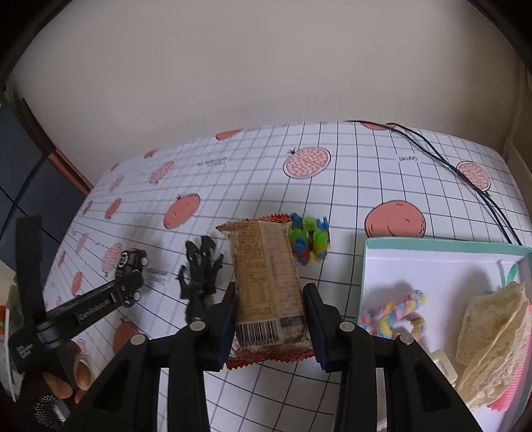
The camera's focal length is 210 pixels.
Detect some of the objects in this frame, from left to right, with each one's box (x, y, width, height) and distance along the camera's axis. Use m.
1. black plastic figurine: [177, 236, 46, 88]; 0.197 m
2. pastel fuzzy hair tie: [359, 290, 67, 50]; 0.115 m

